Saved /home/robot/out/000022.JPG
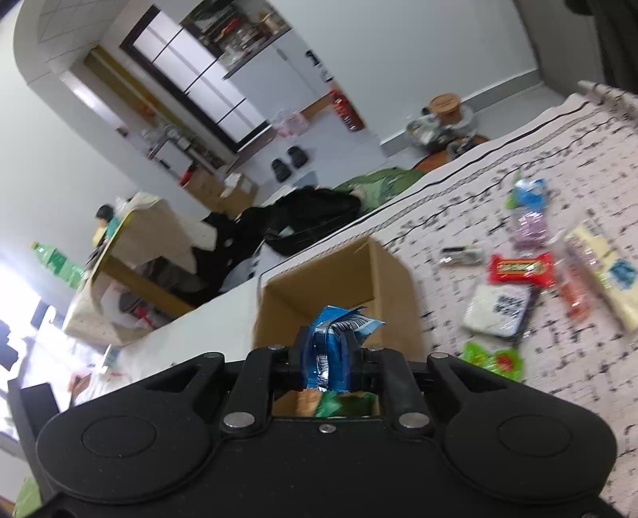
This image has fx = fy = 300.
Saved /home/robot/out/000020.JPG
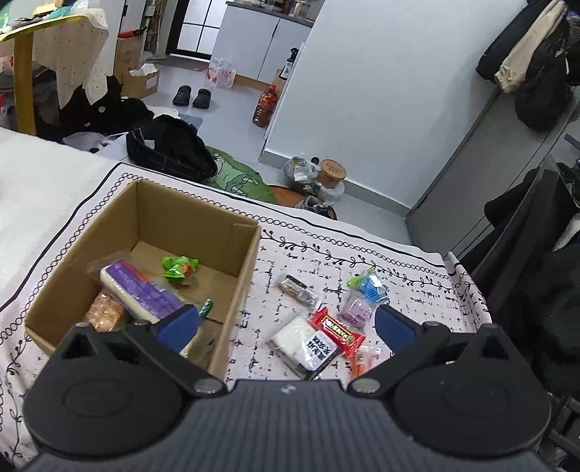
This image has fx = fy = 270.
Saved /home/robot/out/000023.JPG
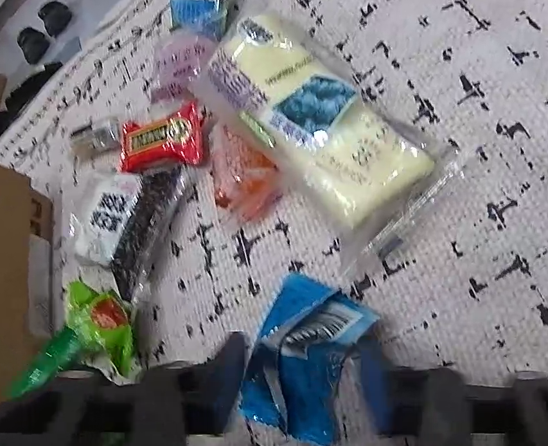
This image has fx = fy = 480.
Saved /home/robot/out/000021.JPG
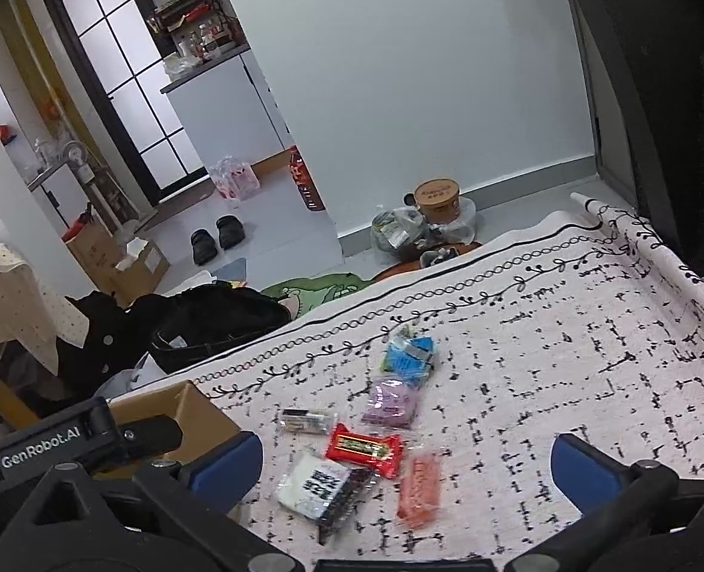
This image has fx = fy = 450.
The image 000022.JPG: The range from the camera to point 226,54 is 7 ft.
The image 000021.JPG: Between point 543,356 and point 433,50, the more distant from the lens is point 433,50.
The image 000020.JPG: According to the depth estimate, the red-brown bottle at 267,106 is 5 ft from the camera.
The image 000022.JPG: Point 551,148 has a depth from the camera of 1 ft.
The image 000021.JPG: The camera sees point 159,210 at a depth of 10 ft.
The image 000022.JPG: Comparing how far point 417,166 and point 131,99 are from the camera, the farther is point 131,99.
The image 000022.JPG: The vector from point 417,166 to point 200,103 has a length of 8 ft.
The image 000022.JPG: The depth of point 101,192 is 4 ft.
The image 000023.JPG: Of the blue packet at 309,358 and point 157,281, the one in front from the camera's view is the blue packet at 309,358.
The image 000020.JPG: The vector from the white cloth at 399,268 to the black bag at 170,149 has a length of 3 ft.
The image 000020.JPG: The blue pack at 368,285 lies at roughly 1 ft from the camera.
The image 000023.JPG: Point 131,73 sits 1 ft from the camera.
